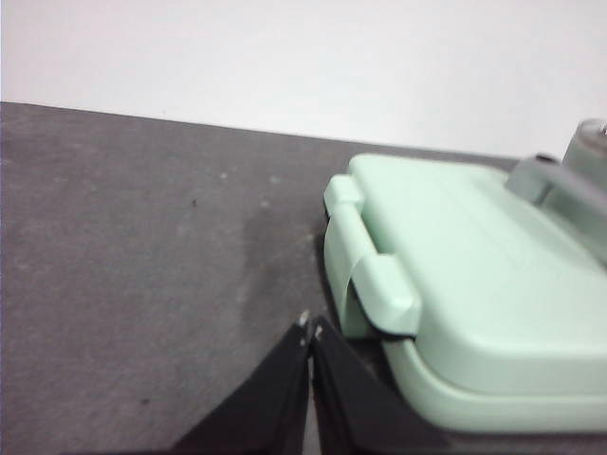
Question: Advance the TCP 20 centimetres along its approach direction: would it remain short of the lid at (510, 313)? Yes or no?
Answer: no

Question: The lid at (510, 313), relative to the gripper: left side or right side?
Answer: right

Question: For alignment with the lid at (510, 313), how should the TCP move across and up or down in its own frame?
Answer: 10.6 centimetres right; 5.3 centimetres down

